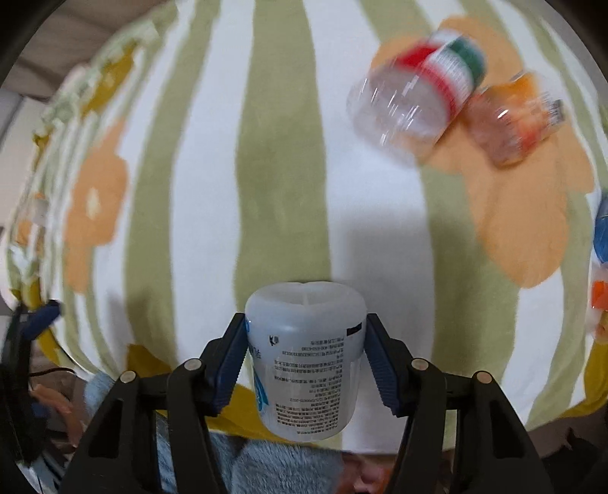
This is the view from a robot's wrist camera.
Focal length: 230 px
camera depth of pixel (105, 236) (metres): 0.221
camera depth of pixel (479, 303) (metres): 0.118
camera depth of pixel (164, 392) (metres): 0.063
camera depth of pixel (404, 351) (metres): 0.087
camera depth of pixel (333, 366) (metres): 0.100
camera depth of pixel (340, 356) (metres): 0.100
